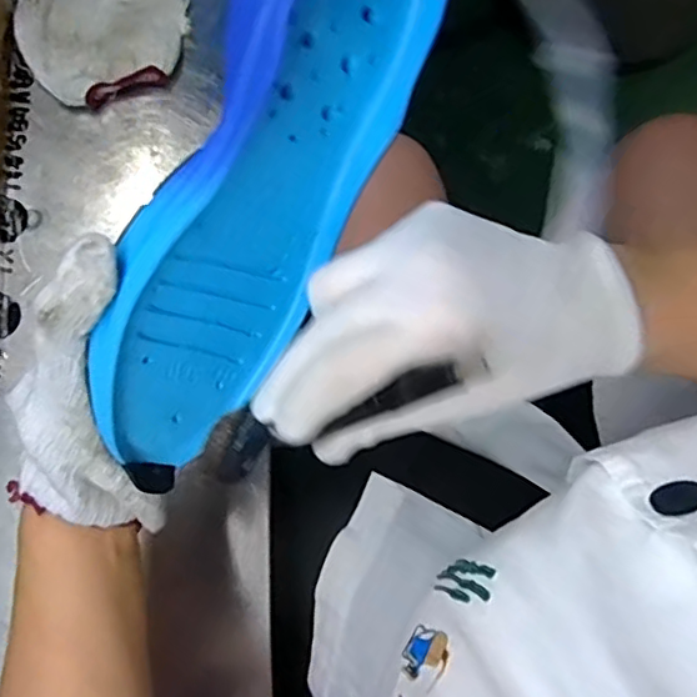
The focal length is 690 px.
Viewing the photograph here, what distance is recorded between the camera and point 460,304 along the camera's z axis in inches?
9.66

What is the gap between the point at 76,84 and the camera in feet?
1.67

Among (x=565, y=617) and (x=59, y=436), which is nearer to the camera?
(x=565, y=617)

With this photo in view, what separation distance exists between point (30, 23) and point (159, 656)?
0.48 m

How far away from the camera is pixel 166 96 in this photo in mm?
537

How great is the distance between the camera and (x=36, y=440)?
0.923 feet

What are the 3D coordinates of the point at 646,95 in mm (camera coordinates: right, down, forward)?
(585, -507, 1464)

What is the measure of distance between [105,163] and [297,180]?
27.8 centimetres

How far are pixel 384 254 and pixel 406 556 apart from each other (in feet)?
0.60

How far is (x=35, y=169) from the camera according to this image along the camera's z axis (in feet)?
1.67

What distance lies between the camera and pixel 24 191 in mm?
506

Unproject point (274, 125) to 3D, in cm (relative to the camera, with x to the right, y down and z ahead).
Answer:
(-3.2, -9.2, 28.3)

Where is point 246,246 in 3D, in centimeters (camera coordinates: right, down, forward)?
(-4.7, -4.6, 30.8)

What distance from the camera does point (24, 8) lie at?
1.636 ft

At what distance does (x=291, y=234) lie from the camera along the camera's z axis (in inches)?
12.61

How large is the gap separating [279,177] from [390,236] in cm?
5.9

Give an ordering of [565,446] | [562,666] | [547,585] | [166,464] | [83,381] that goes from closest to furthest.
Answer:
[562,666], [547,585], [83,381], [166,464], [565,446]

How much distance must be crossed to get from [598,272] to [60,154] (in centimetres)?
41.1

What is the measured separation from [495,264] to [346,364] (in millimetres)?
67

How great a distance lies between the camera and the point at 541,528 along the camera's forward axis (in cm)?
27.2

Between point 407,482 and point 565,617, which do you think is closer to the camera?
point 565,617

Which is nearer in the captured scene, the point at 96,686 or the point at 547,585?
the point at 547,585

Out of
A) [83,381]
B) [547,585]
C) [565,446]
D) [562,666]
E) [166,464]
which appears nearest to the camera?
[562,666]
